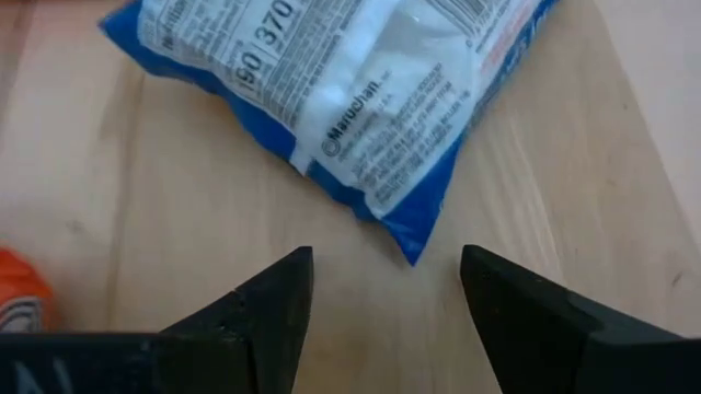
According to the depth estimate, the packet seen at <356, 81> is 3.7 inches from the camera.
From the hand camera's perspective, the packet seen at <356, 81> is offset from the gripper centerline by 2.0 inches up.
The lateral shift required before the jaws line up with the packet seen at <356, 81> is 0.4 inches left.
